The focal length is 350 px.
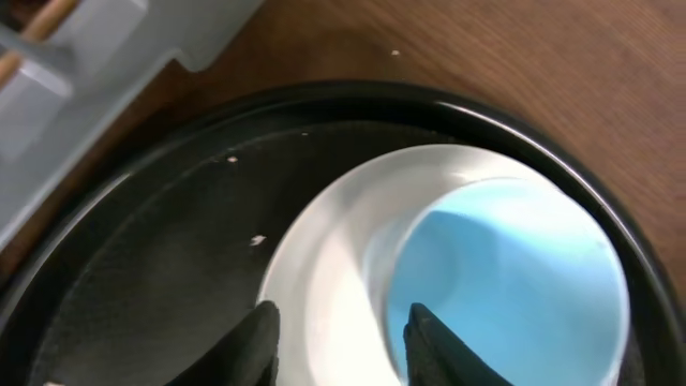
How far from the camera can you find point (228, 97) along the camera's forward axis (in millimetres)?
184

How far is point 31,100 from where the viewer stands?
0.378 ft

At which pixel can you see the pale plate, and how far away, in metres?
(333, 267), 0.181 metres

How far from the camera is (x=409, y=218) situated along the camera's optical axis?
18.1 cm

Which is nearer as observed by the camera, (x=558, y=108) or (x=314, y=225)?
(x=314, y=225)

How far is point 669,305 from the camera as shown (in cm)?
19.0

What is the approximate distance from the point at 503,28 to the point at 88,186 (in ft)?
0.79

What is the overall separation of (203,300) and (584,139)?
0.24 metres

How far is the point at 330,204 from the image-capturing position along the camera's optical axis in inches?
6.74

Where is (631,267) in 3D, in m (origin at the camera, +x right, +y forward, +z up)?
(0.163, 0.193, -0.042)

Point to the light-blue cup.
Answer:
[515,280]

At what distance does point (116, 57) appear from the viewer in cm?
12.5

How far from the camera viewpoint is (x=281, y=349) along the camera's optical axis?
0.17 metres

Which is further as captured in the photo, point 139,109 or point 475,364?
point 139,109

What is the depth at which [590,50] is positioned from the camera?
21.9cm

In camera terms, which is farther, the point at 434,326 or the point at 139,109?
the point at 139,109

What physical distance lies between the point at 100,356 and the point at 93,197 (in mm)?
77

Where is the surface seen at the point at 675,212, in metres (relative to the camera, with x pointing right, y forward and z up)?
(0.213, 0.219, -0.013)

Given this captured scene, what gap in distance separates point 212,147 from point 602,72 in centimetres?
24.1
